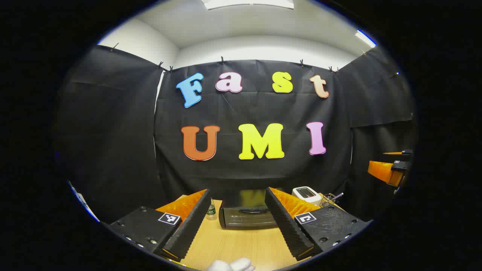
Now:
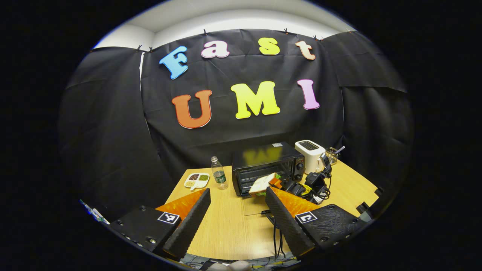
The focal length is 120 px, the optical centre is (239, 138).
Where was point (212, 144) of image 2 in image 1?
[212, 178]
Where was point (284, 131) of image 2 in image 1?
[285, 176]
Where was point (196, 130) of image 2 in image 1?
[199, 163]
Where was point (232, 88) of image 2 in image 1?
[240, 127]
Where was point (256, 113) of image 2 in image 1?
[259, 155]
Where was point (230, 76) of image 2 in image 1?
[240, 114]
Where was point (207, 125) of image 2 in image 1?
[210, 160]
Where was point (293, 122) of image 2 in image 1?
[295, 168]
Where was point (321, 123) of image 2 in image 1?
[326, 168]
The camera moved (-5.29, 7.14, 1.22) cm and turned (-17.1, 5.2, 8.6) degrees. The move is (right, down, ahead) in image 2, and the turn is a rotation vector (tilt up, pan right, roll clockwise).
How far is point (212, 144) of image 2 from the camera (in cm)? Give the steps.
Match in image 1: (212, 178)
Lens distortion: too large to triangulate
Depth ≈ 88.6 cm
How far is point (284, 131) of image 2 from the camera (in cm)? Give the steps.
Match in image 1: (285, 176)
Lens distortion: too large to triangulate
Depth ≈ 89.1 cm
